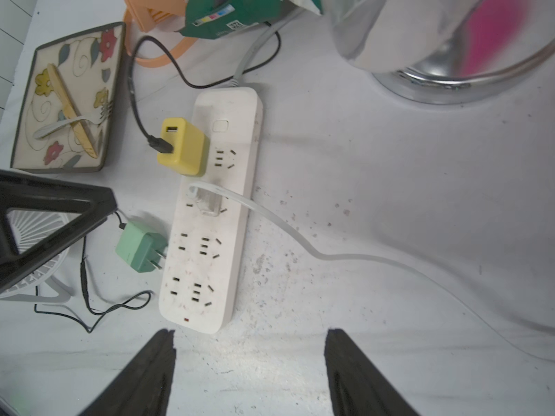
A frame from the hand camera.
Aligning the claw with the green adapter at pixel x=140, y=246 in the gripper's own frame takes 0.126 m to the left and 0.062 m down.
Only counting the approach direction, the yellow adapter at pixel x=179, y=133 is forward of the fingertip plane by 0.144 m.
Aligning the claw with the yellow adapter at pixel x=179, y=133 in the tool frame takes 0.065 m to the left and 0.051 m up.
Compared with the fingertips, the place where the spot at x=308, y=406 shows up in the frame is lower.
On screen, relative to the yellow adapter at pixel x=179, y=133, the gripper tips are lower.
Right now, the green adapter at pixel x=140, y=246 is 0.204 m from the gripper tips.
